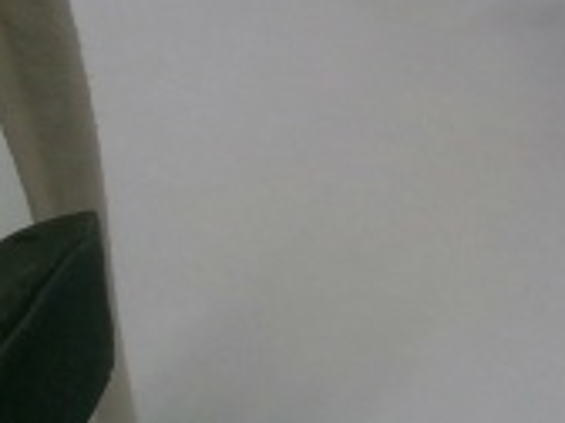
**what is distance of point <543, 411> to the camera**
9.1 inches.

**At what distance from the camera does point <435, 129> appear?**
12.8 inches.

**Checking: how far is point <549, 72> from my camera right now?**
15.2 inches.

**Pick the nearer of point <378, 75> and point <482, 226>.**
Point <482, 226>.

